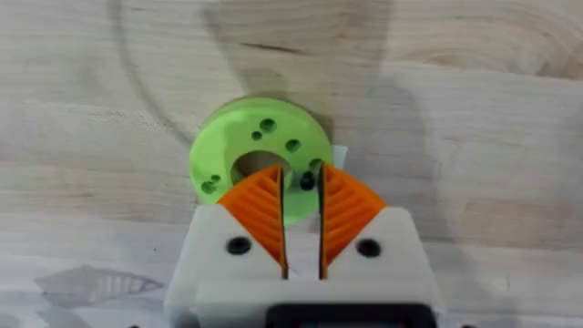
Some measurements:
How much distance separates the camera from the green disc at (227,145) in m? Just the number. 0.191
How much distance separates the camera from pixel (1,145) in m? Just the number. 0.211
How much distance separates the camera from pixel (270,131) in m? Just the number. 0.189
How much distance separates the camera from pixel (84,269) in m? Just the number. 0.275
